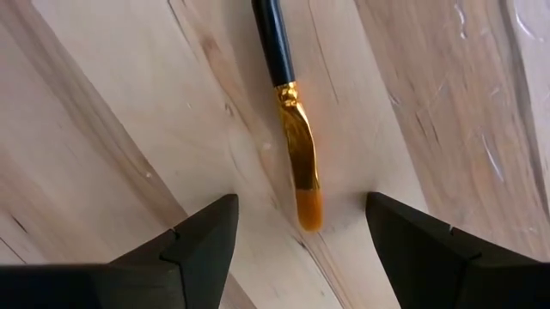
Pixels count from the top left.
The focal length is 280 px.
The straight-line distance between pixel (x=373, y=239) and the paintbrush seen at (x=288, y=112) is 5.5 centimeters.
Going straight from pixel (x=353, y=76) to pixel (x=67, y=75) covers 9.1 centimeters.
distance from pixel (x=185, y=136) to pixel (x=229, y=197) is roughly 2.6 centimeters
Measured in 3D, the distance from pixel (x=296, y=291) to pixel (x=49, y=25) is 12.7 centimeters.
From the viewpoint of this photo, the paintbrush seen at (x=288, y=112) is 8.8 centimeters away.
